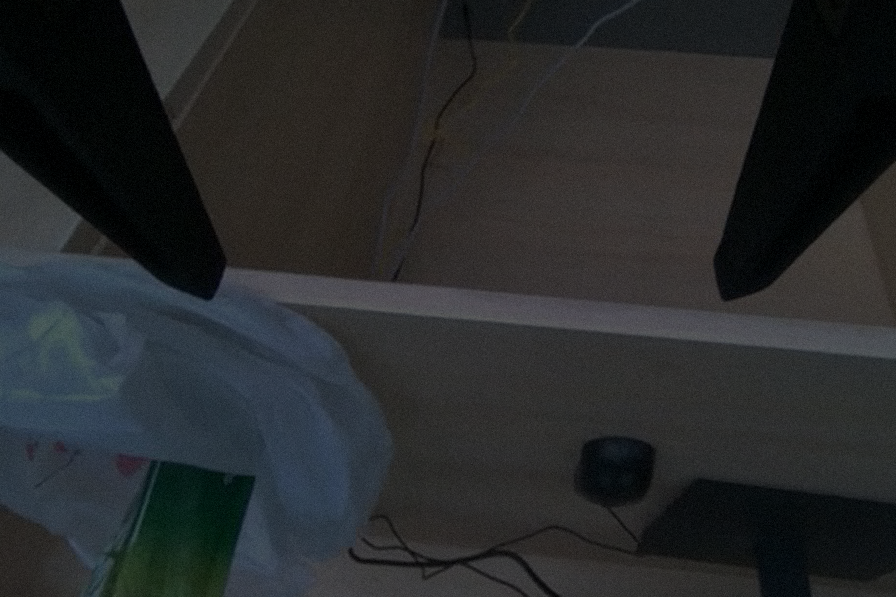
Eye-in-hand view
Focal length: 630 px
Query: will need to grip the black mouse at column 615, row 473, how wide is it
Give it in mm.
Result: 48
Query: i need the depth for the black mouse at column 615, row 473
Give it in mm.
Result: 399
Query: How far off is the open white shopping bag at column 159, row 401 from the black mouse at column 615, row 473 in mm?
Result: 268
